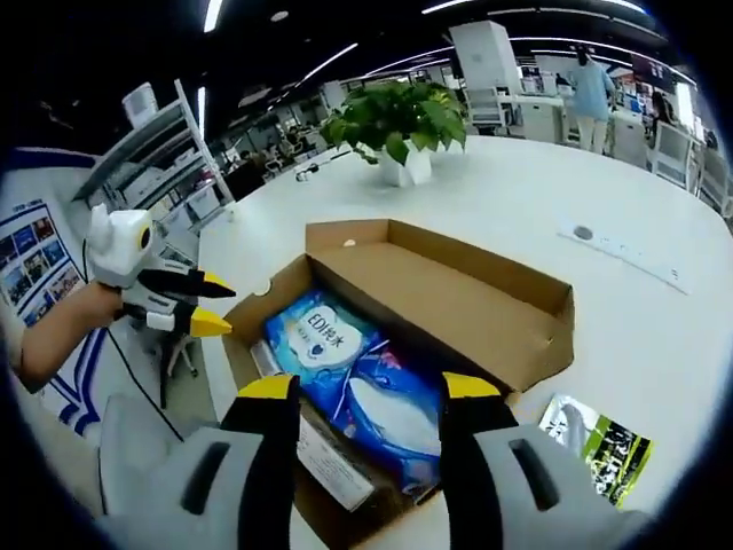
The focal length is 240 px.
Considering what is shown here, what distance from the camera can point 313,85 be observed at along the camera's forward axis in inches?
192.67

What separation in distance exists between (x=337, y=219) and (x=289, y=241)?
136 millimetres

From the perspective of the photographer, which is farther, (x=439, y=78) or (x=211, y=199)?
(x=439, y=78)

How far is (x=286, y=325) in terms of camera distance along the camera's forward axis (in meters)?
0.311

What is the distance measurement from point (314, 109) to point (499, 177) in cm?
653.5

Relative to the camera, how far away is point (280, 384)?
0.091 metres

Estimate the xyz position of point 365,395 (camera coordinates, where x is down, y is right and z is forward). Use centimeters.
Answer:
(10.3, -0.1, 18.1)

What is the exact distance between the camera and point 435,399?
0.564 ft

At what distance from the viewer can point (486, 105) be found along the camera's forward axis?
7.291ft

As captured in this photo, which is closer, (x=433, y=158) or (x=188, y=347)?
(x=433, y=158)

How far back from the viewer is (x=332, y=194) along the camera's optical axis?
0.755 m

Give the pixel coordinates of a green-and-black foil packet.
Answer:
[598,444]

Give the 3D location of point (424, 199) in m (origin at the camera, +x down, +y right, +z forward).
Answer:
(-0.162, 0.129, 0.524)

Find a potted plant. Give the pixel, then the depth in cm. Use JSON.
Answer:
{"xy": [401, 115], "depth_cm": 45.6}

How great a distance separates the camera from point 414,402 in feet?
0.565

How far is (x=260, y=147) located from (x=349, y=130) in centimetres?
621.9

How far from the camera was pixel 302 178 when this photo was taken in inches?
41.56

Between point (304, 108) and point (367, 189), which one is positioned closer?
point (367, 189)

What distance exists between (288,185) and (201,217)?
1292 mm
